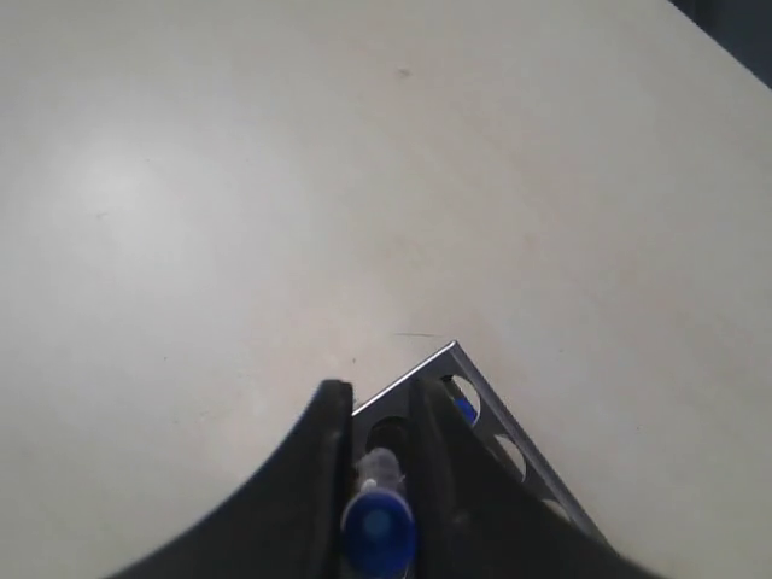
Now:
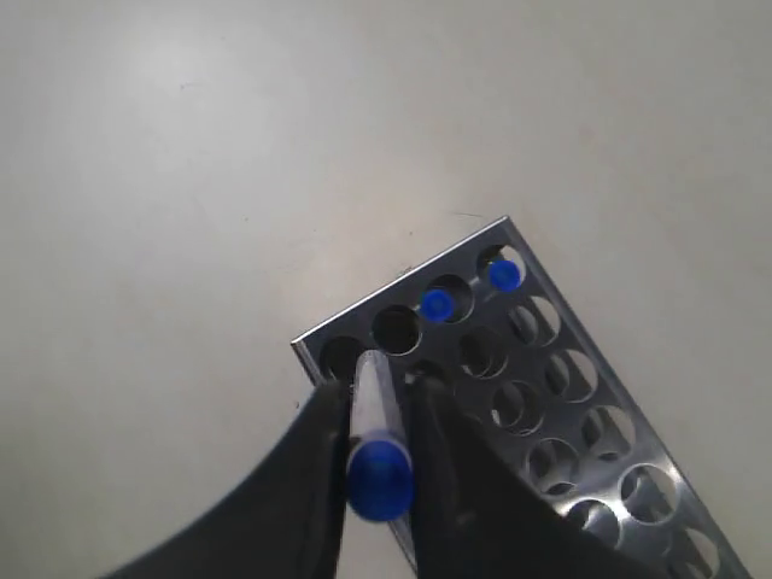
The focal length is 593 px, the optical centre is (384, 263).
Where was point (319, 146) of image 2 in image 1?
[247, 271]
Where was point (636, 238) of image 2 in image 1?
[595, 352]
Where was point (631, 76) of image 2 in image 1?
[568, 185]
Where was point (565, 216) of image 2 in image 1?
[518, 332]
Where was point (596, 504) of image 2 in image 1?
out of view
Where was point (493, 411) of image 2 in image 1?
out of view
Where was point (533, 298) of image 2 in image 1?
[496, 438]
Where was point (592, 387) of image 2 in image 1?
hidden
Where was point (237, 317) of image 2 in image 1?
[149, 478]
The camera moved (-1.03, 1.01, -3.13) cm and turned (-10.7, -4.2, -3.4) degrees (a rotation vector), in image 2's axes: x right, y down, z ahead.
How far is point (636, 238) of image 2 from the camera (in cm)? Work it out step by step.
Match in image 1: (595, 352)
Lens distortion: small
Without the rotation = (595, 352) rotated by (10.7, 4.2, 3.4) degrees = (640, 255)
Disparity in y = 255 - 238 = 17 px
Pixels from centre = 255 - 263 = -8 px
Depth = (focal length * move down - pixels from centre * move ahead) / disparity = (593 * 1.01 - (-8) * (-3.13)) / 17 = (598.93 - 25.04) / 17 = 573.89 / 17 = 33.8 cm
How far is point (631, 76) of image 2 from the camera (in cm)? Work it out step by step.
Match in image 1: (568, 185)
Lens distortion: small
Without the rotation = (568, 185) rotated by (10.7, 4.2, 3.4) degrees = (634, 78)
Disparity in x = 634 - 631 = 3 px, too small to triangulate
Depth ~ 37.0 cm
